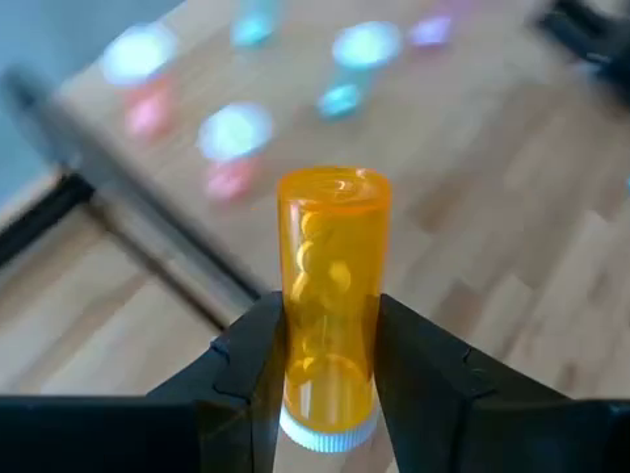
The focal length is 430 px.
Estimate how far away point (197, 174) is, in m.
0.258
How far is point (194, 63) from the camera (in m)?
0.279
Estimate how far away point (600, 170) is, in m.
0.526
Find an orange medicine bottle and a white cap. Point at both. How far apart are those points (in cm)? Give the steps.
Orange medicine bottle: at (332, 275), depth ≈ 8.6 cm
White cap: at (328, 442), depth ≈ 9.7 cm
Gap across the image ≈ 3.9 cm
Depth gap = 9.7 − 8.6 = 1.1 cm
Distance = √(gap across the image² + depth gap²) = √(3.9² + 1.1²) = 4.1 cm
